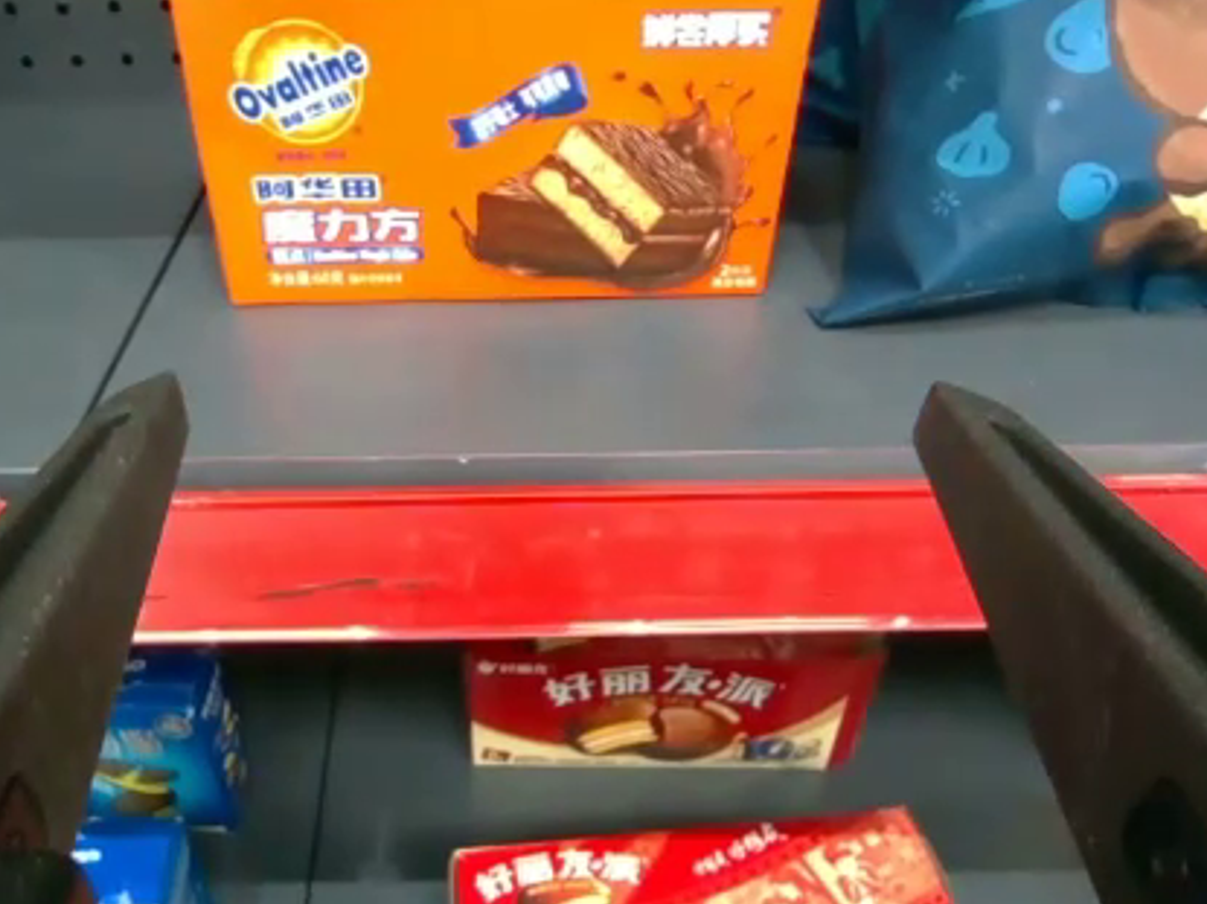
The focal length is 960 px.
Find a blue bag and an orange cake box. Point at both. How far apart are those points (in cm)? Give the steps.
Blue bag: pixel (1144, 91), depth ≈ 25.5 cm
Orange cake box: pixel (498, 109), depth ≈ 27.6 cm
Offset across the image ≈ 17.4 cm
Depth offset = 27.6 − 25.5 = 2.1 cm
Total distance = √(offset across the image² + depth offset²) = √(17.4² + 2.1²) = 17.5 cm
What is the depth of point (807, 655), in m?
0.580
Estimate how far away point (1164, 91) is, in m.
0.255
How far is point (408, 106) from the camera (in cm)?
27.6
